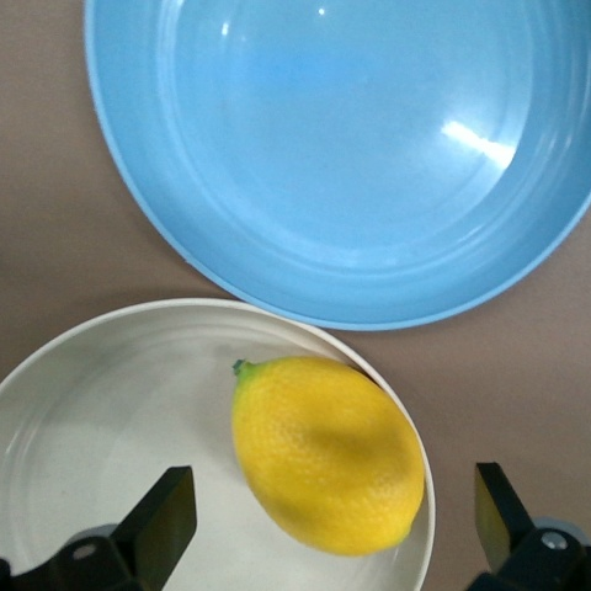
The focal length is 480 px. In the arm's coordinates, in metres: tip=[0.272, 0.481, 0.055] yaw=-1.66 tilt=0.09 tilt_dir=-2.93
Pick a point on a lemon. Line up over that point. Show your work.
Lemon: at (328, 452)
Spot straight below the gripper: (336, 469)
Error right in the image ≈ -0.002 m
Error up in the image ≈ 0.005 m
Image right, in the arm's axes = (cos(yaw), sin(yaw)) = (cos(-1.66), sin(-1.66)) = (-0.089, -0.996)
Image up, in the arm's axes = (-sin(yaw), cos(yaw)) = (0.996, -0.089)
Move = error right × image right + error up × image up = -0.002 × (-0.089, -0.996) + 0.005 × (0.996, -0.089) = (0.005, 0.002) m
New position = tip + move = (0.272, 0.481) + (0.005, 0.002) = (0.277, 0.483) m
Distance to move = √(0.005² + 0.002²) = 0.005 m
Lined up before the move (within 0.02 m)? 0.005 < 0.02, so yes
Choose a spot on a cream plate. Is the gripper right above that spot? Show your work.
Cream plate: at (69, 420)
Spot straight below the gripper: (336, 469)
Error right in the image ≈ -0.116 m
Error up in the image ≈ 0.001 m
Image right, in the arm's axes = (cos(yaw), sin(yaw)) = (cos(-1.66), sin(-1.66)) = (-0.089, -0.996)
Image up, in the arm's axes = (-sin(yaw), cos(yaw)) = (0.996, -0.089)
Move = error right × image right + error up × image up = -0.116 × (-0.089, -0.996) + 0.001 × (0.996, -0.089) = (0.011, 0.115) m
New position = tip + move = (0.272, 0.481) + (0.011, 0.115) = (0.283, 0.596) m
Distance to move = √(0.011² + 0.115²) = 0.116 m
Lined up (within 0.02 m)? 0.116 ≥ 0.02, so no
